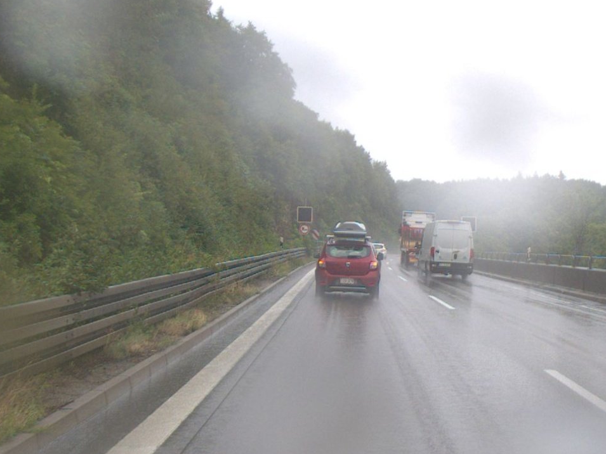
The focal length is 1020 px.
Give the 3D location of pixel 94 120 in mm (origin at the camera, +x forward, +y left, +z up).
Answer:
(26005, 5119, 2520)

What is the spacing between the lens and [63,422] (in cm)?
783

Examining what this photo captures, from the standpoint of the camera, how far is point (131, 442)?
7.73 m

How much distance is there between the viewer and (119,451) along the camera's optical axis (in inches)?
293

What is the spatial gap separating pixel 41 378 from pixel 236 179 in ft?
110

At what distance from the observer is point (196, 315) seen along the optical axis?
17.3 meters

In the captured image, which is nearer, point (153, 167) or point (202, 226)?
point (153, 167)

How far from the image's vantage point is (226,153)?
50.4m

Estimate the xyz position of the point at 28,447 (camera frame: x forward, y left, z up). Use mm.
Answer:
(7218, 1875, -1445)

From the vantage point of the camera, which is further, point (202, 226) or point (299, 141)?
point (299, 141)

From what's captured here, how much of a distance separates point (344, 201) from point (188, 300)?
57.0 meters

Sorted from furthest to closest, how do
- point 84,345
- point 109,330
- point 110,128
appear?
point 110,128 > point 109,330 > point 84,345

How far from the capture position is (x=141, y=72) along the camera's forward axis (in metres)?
42.8

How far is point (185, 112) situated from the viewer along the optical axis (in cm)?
4261

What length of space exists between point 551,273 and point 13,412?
110 feet

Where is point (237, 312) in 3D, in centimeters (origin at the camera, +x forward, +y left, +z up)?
(1985, 126, -156)

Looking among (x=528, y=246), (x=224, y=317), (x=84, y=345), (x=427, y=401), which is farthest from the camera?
(x=528, y=246)

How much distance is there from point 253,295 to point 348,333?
2782mm

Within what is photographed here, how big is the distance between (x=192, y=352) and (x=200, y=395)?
151 inches

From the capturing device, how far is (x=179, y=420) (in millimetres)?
8755

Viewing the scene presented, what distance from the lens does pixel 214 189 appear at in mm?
41011

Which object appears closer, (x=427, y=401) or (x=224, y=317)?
(x=427, y=401)

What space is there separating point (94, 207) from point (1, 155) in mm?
3986
